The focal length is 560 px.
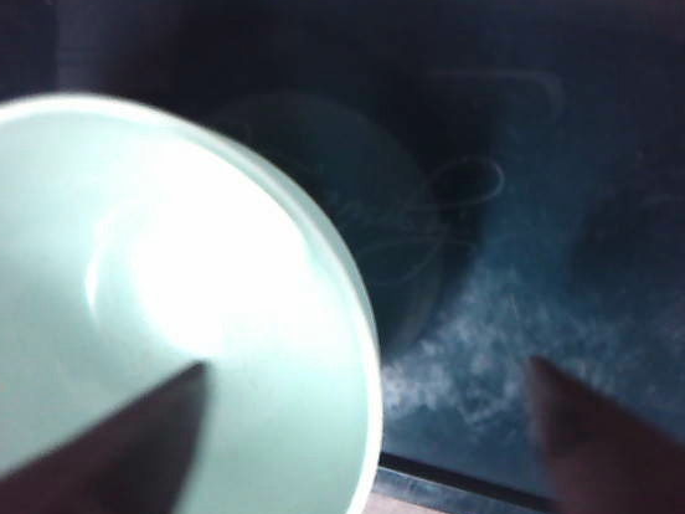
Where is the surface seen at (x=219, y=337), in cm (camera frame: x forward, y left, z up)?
(16.3, 3.5, -2.3)

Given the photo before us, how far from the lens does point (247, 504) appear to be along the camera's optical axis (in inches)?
5.71

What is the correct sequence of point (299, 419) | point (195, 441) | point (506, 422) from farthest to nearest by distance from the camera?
point (506, 422), point (299, 419), point (195, 441)

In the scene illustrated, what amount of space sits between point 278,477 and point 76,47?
5.09 inches

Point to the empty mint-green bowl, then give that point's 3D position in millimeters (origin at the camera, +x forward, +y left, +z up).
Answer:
[147, 319], at (165, 56, -18)

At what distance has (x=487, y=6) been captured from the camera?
0.13 meters

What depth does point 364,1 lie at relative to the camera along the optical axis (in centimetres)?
13.8

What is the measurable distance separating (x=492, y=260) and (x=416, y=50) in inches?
2.27

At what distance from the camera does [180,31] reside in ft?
0.50

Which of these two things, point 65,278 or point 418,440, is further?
point 418,440

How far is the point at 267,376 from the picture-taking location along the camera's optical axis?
155 mm

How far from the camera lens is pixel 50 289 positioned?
0.467ft

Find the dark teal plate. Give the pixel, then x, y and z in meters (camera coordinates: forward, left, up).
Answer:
[171,306], at (0.164, 0.049, -0.014)

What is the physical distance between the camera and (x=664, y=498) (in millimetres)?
73

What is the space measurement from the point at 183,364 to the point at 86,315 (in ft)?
0.10

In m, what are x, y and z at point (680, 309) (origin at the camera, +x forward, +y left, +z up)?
(0.139, -0.086, -0.013)

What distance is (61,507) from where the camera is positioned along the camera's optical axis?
0.08m

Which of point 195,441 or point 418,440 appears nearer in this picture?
point 195,441
